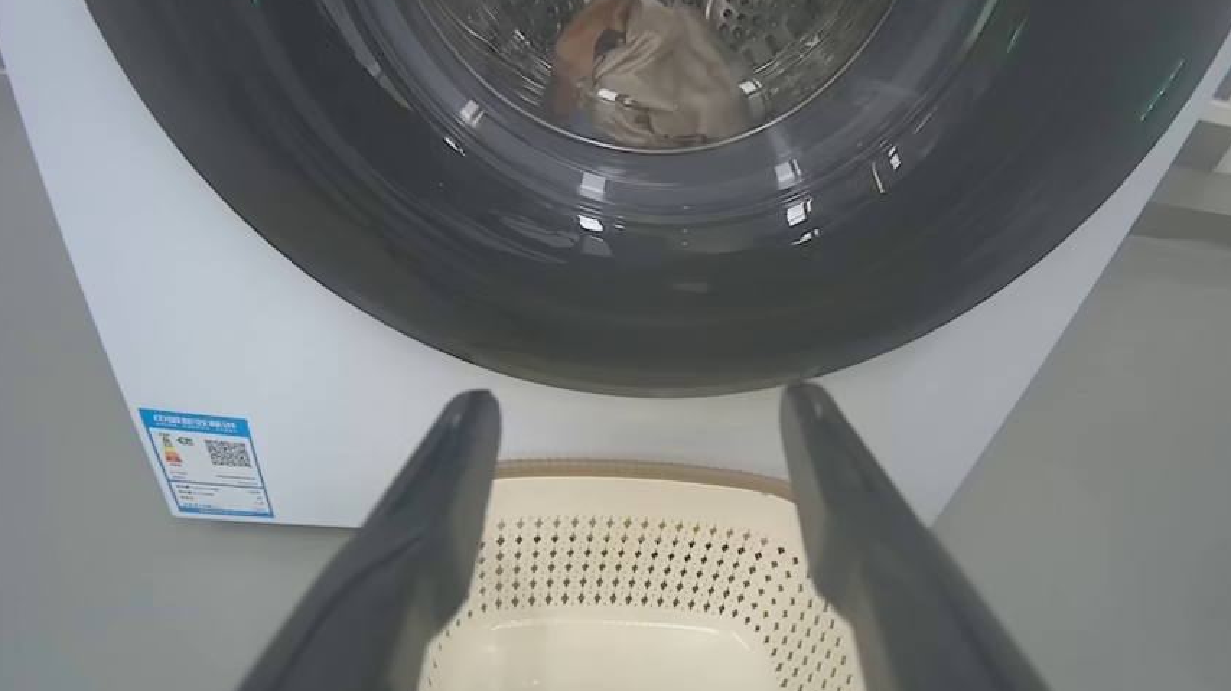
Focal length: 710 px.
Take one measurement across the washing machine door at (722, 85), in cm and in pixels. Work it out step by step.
Physical size ≈ 43.9 cm
Edge pixels: (134, 85), (1197, 85)
Size in the image = 1197 - 134 = 1063 px
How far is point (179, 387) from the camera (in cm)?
41.7
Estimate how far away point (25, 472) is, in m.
0.51
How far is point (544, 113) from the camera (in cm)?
39.3
